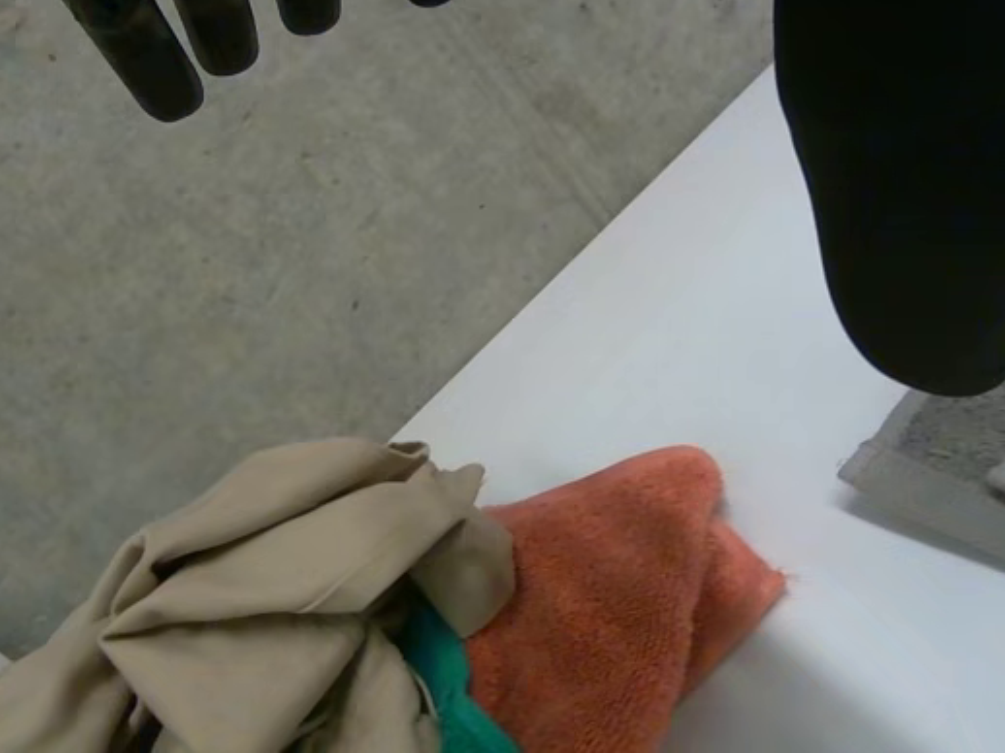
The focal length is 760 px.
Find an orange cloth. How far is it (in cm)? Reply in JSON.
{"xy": [606, 581], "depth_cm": 27.2}
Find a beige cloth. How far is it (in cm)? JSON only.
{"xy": [278, 600], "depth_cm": 26.1}
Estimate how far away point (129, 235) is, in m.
0.550
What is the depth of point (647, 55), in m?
0.657
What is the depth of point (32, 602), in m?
0.558
